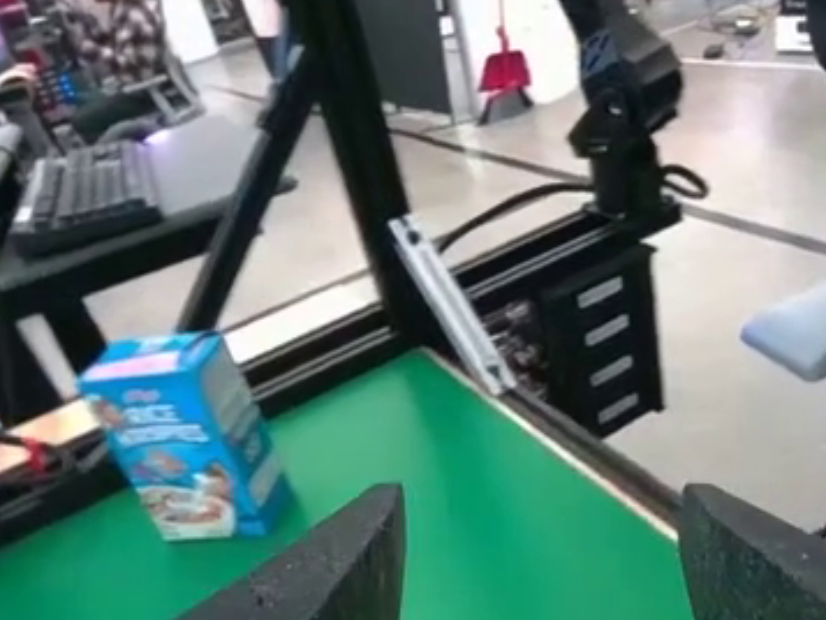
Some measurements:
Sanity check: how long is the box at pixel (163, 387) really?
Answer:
about 129 millimetres
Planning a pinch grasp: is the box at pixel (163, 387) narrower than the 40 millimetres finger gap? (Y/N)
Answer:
N
